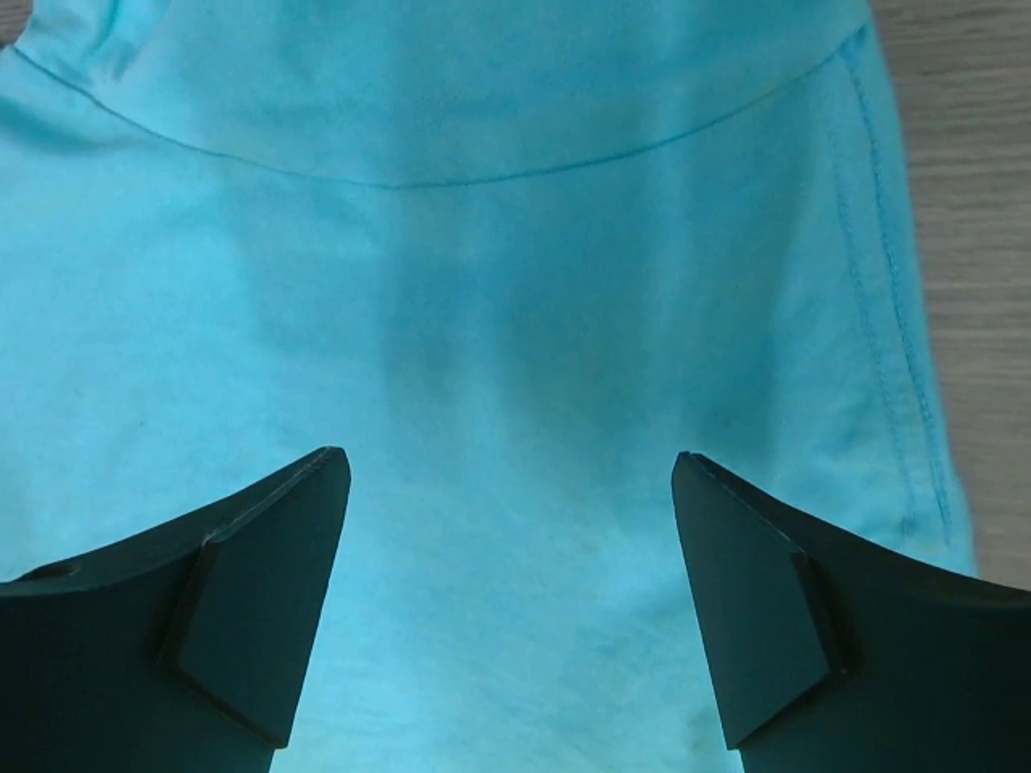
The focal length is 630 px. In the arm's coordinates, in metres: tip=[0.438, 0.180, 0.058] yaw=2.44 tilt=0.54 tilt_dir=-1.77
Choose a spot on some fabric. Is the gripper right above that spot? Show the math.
Fabric: pixel (524, 250)
Spot straight below the gripper: (540, 403)
Gap right in the picture ≈ -0.005 m
Gap up in the picture ≈ 0.044 m
Picture right, in the arm's axes = (cos(yaw), sin(yaw)) = (cos(2.44), sin(2.44)) = (-0.764, 0.645)
Picture up, in the arm's axes = (-sin(yaw), cos(yaw)) = (-0.645, -0.764)
Move = gap right × picture right + gap up × picture up = -0.005 × (-0.764, 0.645) + 0.044 × (-0.645, -0.764) = (-0.025, -0.037) m
New position = tip + move = (0.438, 0.180) + (-0.025, -0.037) = (0.413, 0.143) m
Distance to move = √((-0.025)² + (-0.037)²) = 0.045 m
Lined up (within 0.02 m)? 0.045 ≥ 0.02, so no
